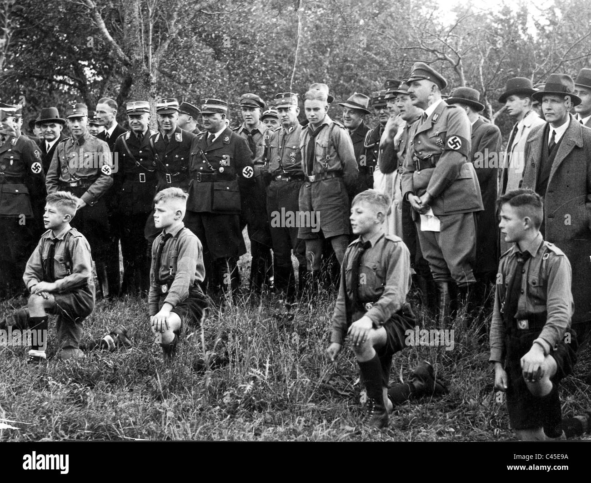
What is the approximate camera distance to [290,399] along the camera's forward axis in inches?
189

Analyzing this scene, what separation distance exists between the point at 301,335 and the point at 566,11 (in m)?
3.34

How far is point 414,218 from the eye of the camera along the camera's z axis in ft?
18.9

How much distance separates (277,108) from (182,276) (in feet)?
7.99

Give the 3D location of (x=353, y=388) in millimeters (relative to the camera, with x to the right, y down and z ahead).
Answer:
(375, 953, 4910)

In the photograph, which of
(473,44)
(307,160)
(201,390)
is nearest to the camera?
(201,390)

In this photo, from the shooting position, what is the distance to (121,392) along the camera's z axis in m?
4.99

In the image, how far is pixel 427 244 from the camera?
5688 millimetres

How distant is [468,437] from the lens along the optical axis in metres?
4.60

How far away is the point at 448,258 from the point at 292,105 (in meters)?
2.44

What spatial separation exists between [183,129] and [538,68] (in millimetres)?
3524

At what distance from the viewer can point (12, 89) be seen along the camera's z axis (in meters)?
6.97

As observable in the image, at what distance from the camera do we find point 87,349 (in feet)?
18.7

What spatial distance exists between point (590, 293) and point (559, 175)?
827 millimetres

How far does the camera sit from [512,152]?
5863mm

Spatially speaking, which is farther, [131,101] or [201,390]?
[131,101]

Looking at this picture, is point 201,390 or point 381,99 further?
point 381,99

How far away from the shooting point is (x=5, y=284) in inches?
264

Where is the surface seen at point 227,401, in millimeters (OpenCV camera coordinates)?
(-428, 1014, 4809)

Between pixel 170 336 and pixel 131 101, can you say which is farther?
pixel 131 101

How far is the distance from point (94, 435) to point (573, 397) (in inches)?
118

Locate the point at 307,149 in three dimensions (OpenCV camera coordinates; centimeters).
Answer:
(10, -79, 657)

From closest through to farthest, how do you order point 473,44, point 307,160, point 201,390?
point 201,390
point 307,160
point 473,44
